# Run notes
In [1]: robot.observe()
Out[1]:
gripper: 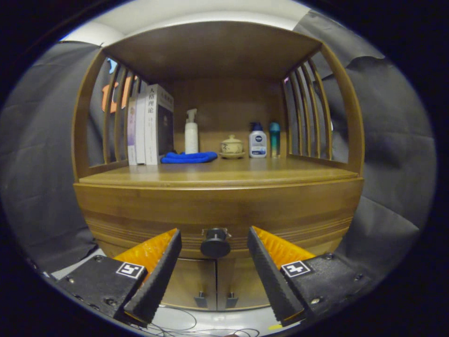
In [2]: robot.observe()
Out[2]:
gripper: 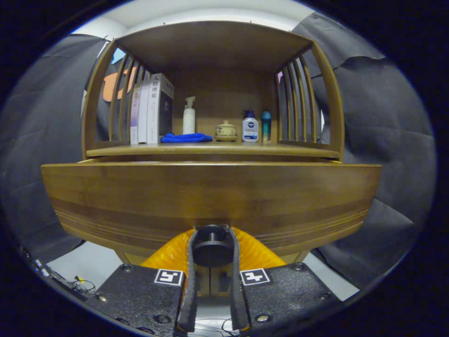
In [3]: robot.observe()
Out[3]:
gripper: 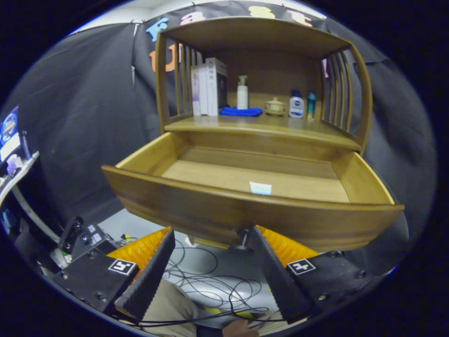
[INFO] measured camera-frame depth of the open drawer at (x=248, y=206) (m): 0.151
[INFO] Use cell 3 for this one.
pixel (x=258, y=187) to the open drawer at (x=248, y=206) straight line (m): 0.194
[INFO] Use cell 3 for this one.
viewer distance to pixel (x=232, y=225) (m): 0.181
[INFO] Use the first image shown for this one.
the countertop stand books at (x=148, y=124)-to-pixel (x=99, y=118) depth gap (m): 0.324
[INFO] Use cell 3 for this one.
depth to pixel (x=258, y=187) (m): 0.339
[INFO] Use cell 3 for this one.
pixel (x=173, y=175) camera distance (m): 0.377
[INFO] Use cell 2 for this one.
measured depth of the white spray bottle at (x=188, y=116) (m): 0.504
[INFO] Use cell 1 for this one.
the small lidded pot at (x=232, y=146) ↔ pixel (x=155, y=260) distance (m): 0.409
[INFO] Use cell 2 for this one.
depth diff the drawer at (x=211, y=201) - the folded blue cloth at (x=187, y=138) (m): -0.287
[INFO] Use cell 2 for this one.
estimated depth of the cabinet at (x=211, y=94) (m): 0.532
